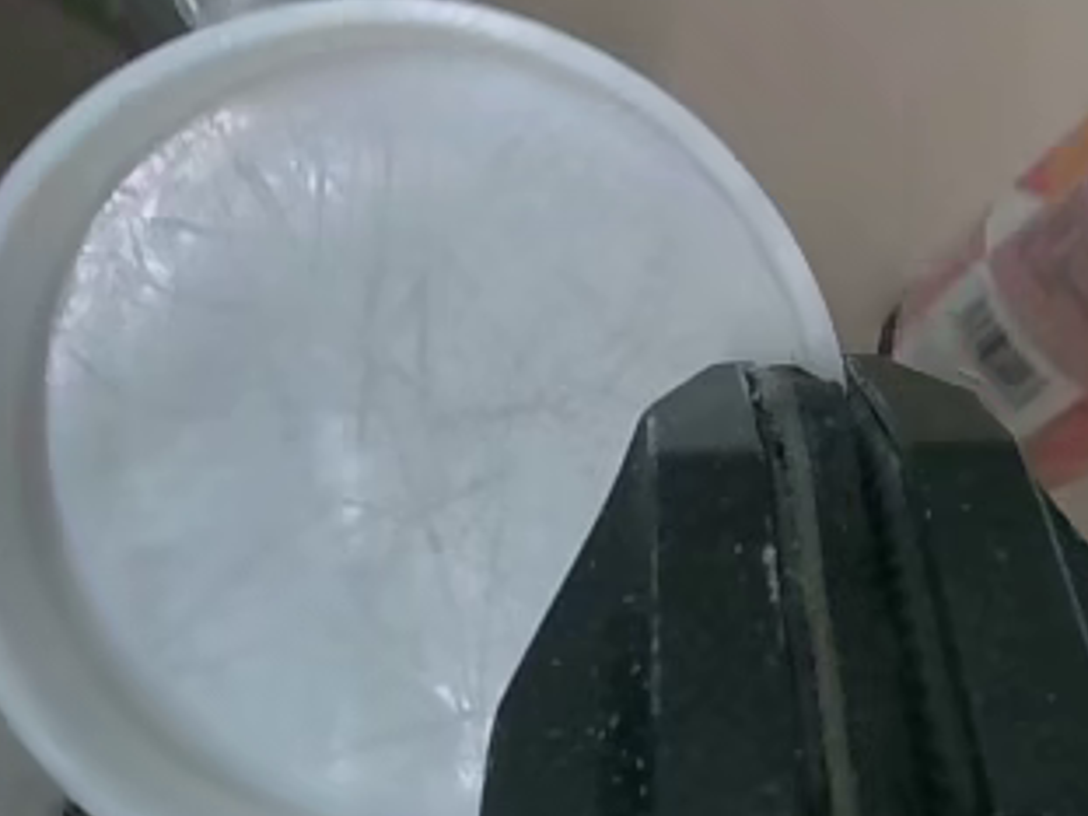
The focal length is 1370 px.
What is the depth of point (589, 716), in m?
0.06
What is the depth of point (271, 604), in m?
0.11
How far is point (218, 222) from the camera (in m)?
0.11
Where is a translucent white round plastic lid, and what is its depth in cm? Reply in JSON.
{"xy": [309, 334], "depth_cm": 11.1}
